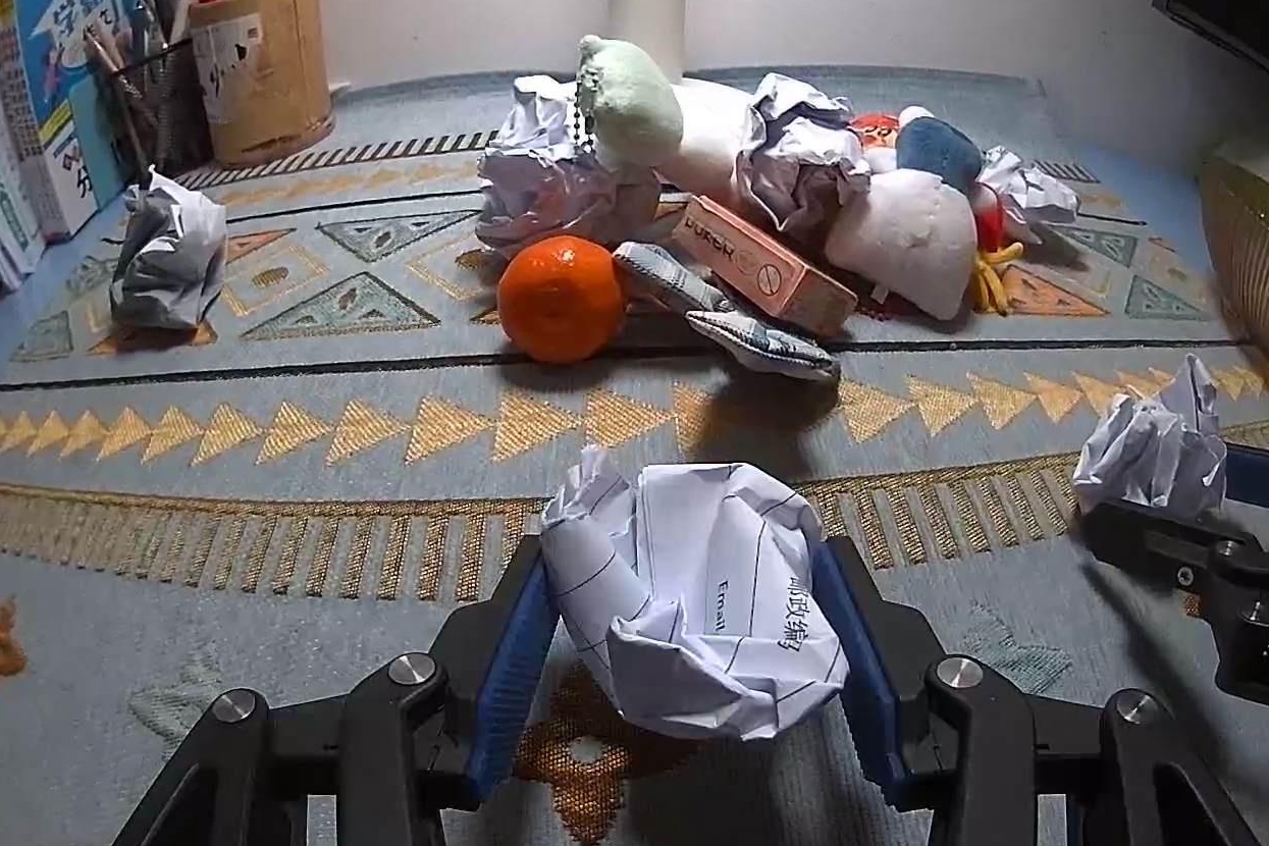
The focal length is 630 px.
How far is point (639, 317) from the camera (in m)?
0.220
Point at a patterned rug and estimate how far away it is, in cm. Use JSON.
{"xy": [267, 501], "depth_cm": 15.2}
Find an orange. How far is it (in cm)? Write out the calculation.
Position in the image: (562, 300)
Endpoints: (540, 242), (579, 360)
Size in the image = sqrt((579 - 540)**2 + (360 - 242)**2) = 124 px
Actual size ~ 3.8 cm
Depth = focal length * actual size / size in the image = 630 * 3.8 / 124 = 19.3 cm
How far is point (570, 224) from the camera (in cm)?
21.2
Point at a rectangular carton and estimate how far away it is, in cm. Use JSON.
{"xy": [771, 276], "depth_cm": 18.9}
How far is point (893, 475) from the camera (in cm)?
17.6
